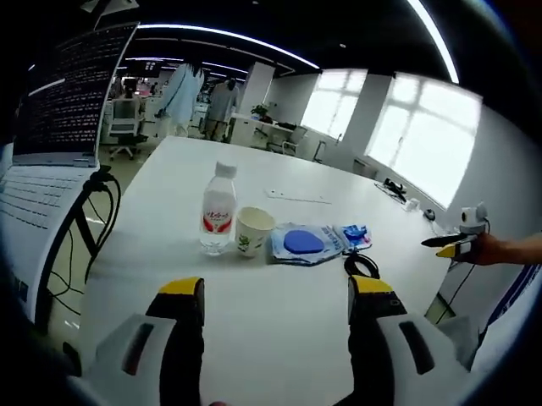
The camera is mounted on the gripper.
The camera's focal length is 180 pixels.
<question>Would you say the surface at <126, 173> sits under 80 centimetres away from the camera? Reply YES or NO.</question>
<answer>NO.</answer>
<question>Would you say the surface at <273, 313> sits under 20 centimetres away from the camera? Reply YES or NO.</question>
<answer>NO.</answer>
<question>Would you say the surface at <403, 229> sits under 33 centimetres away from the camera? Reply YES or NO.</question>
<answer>NO.</answer>
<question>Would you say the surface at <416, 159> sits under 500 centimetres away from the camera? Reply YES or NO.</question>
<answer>YES.</answer>
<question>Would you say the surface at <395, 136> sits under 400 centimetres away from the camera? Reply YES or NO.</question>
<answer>YES.</answer>
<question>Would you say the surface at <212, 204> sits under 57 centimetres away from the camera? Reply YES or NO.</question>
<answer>YES.</answer>
